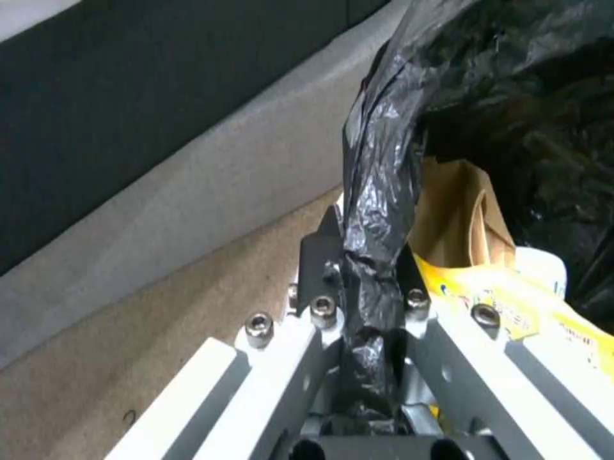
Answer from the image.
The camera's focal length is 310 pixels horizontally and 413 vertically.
Q: How far away from the viewer does the surface at (315, 146) sit? (Unit: mm) Roughly is fine. Digits only.
A: 401
Q: How far away from the viewer does the surface at (119, 348) sit? (Unit: mm) Roughly is fine. Digits only.
A: 346
Q: How far away from the viewer does the surface at (212, 98) sit? (Unit: mm) Roughly is fine. Digits only.
A: 300
Q: How far away from the viewer does the surface at (473, 77) sit? (Unit: mm) Roughly is fine. Digits only.
A: 124
Q: How far away from the viewer does the surface at (202, 225) sit? (Unit: mm) Roughly is fine. Digits only.
A: 369
Q: How far away from the viewer does the surface at (30, 418) sit? (Unit: mm) Roughly is fine. Digits only.
A: 317
Q: Work out how far the surface at (19, 71) is from the camera's viewpoint. (Unit: mm) Roughly is fine. Digits only.
A: 195
Q: Roughly how far is the surface at (315, 146) from the surface at (119, 348) in the actual scene? (Unit: mm) Roughly is fine. Digits only.
A: 289
